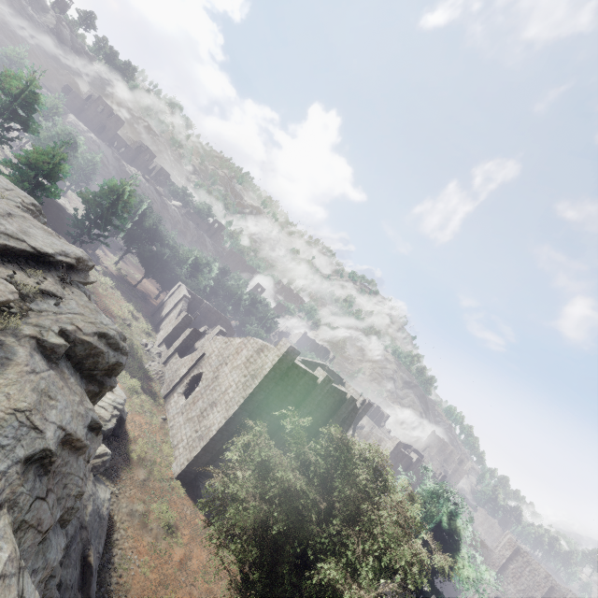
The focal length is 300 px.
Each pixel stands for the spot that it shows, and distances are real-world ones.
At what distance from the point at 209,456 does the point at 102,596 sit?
1008 centimetres

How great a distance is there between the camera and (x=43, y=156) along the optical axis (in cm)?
2288

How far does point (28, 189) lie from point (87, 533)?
2503 cm

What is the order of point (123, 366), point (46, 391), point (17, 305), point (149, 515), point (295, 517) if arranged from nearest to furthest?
point (46, 391) < point (17, 305) < point (123, 366) < point (295, 517) < point (149, 515)

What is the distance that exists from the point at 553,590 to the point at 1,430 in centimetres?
6931

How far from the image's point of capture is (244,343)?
2669 centimetres

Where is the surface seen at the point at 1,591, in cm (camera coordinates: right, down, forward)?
(-341, 336, 343)

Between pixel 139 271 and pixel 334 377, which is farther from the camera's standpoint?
pixel 139 271

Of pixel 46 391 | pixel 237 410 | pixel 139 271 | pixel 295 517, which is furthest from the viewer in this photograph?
pixel 139 271

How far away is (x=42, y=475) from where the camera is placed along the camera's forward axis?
5.12m

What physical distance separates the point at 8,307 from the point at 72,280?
423 centimetres

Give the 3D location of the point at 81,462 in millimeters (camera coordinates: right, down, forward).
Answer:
(-4652, 3491, 6402)

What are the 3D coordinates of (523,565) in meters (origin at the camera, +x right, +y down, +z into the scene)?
(34.22, 40.62, 45.53)

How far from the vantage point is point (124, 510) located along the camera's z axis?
16.3 meters

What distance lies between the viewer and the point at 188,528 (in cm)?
1878

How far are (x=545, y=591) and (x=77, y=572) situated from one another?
63.7m

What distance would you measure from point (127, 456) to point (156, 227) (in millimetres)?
40613

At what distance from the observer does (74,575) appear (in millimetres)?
9906

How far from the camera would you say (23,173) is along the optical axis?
22734 millimetres

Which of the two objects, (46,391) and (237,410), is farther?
(237,410)

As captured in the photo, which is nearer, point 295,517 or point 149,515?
point 295,517

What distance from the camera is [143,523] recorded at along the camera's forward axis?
54.5 feet

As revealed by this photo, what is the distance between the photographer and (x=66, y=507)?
5.68 meters
